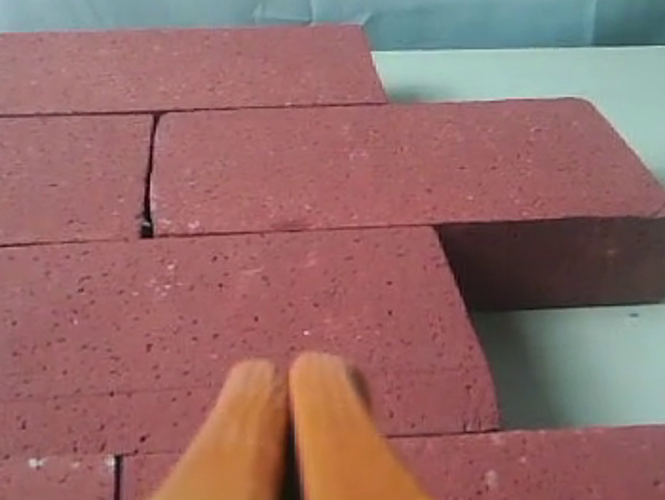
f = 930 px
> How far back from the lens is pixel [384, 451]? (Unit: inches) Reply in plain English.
That's 3.7 in.
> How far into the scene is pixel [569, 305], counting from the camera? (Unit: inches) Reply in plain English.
Close to 17.3 in.
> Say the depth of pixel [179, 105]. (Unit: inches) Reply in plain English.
About 19.5 in.
